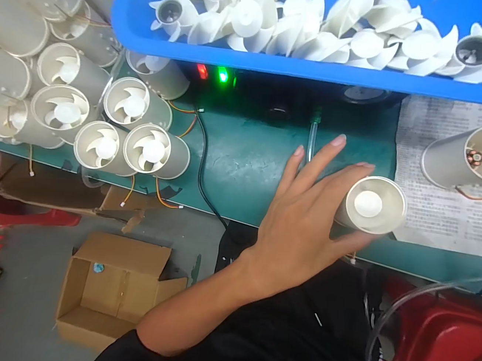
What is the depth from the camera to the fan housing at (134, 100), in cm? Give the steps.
Edges: (103, 108), (171, 108)
Real span across the line of sight ≈ 7.9 cm
Apparent span = 171 - 103 = 68 px
Focal length ≈ 210 px
Depth = focal length · real span / apparent span = 210 · 7.9 / 68 = 24.4 cm
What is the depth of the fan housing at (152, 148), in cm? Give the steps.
Edges: (123, 151), (190, 151)
Real span across the line of sight ≈ 7.7 cm
Apparent span = 190 - 123 = 67 px
Depth = focal length · real span / apparent span = 210 · 7.7 / 67 = 24.1 cm
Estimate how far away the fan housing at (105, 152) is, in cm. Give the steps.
Edges: (77, 132), (136, 172)
Real span across the line of sight ≈ 8.3 cm
Apparent span = √((136 - 77)² + (172 - 132)²) = 71 px
Depth = focal length · real span / apparent span = 210 · 8.3 / 71 = 24.5 cm
